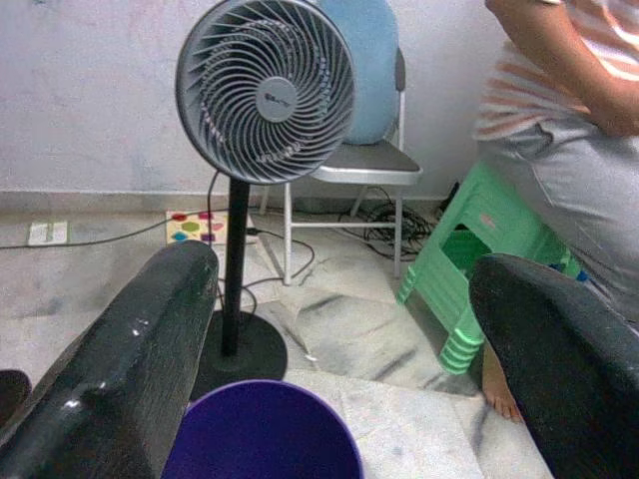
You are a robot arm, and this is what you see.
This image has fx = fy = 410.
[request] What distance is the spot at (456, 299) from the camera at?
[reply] 42.3 inches
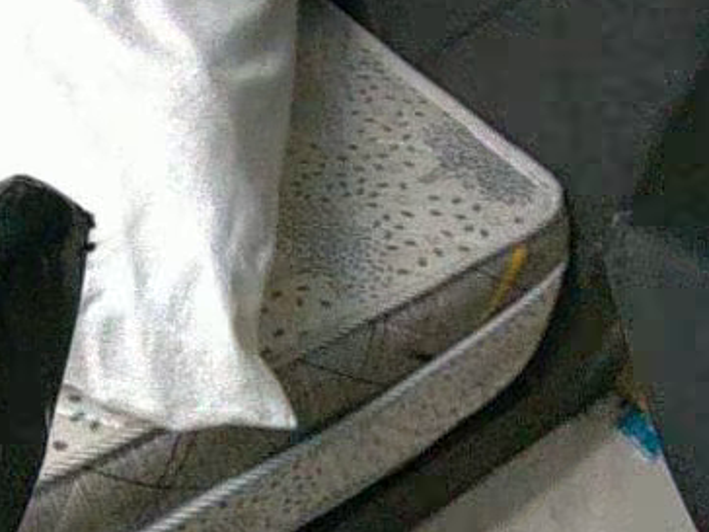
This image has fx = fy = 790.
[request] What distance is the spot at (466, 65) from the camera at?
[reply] 26.7 inches
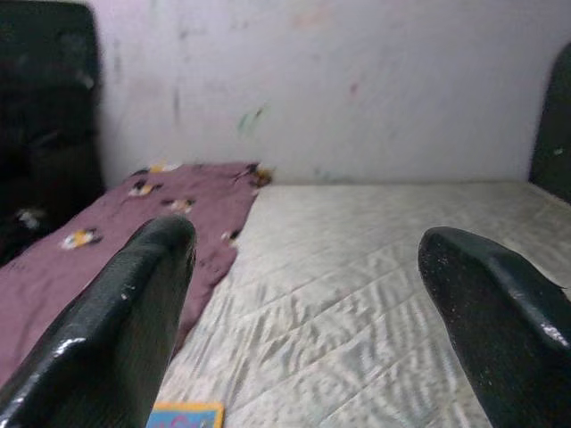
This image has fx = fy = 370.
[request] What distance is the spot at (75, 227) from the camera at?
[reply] 45.7 inches
